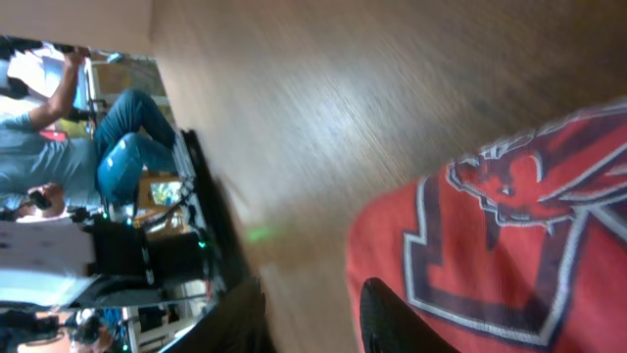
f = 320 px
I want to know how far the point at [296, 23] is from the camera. 27.0 cm
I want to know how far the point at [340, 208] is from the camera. 24.0 cm
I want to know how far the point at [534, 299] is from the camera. 10.6 cm
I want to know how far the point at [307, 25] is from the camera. 25.9 cm
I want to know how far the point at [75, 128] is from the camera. 172.8 cm
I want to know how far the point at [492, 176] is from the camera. 12.2 cm
